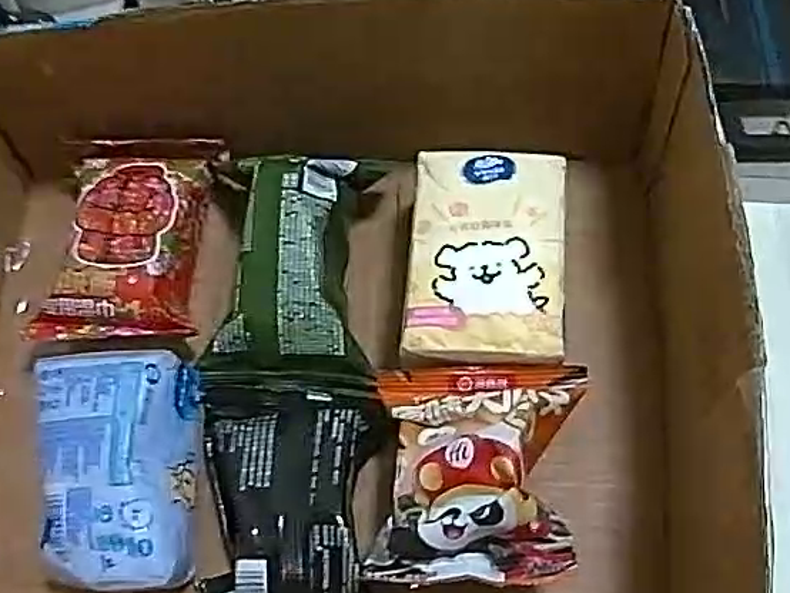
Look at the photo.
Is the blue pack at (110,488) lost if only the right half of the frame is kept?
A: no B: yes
B
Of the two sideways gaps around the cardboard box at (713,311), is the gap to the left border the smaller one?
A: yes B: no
B
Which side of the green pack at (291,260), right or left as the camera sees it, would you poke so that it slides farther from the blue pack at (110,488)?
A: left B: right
A
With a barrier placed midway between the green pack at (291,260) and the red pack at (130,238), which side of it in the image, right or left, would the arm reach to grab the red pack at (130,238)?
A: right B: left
B
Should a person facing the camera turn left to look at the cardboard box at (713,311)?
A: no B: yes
B
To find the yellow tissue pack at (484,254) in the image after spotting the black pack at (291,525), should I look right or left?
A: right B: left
A
